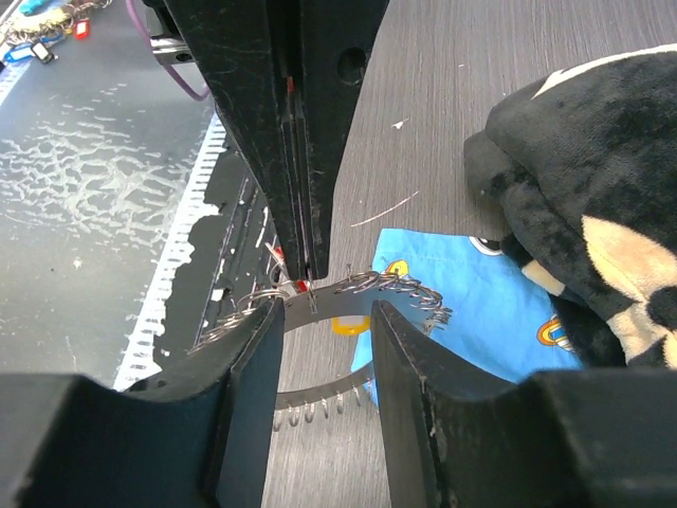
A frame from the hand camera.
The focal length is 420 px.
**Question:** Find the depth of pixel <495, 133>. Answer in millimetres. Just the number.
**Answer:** 355

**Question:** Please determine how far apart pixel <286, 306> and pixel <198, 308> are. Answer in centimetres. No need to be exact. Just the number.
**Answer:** 26

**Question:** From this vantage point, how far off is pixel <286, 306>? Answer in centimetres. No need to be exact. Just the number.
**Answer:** 17

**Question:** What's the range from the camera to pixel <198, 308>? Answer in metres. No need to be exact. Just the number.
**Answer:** 0.40

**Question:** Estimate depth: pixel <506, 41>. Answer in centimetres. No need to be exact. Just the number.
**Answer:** 52

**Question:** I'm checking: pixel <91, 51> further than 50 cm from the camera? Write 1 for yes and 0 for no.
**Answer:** 1

